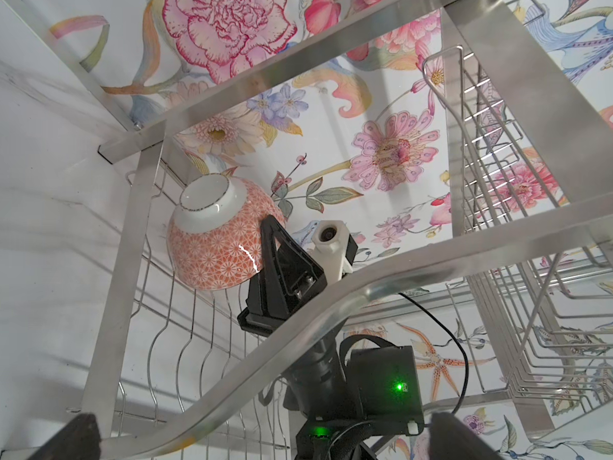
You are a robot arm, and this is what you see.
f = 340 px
The gripper's vertical error to the dish rack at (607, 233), expressed in its own frame, is 2.9 centimeters up.
Distance from the claw tips to the coral patterned bowl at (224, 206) is estimated at 20.9 centimeters.
Lining my fingers up with the dish rack takes a sideways move of 13.5 centimeters right.
The approach depth from the fingertips to the dish rack is about 6.0 centimeters.
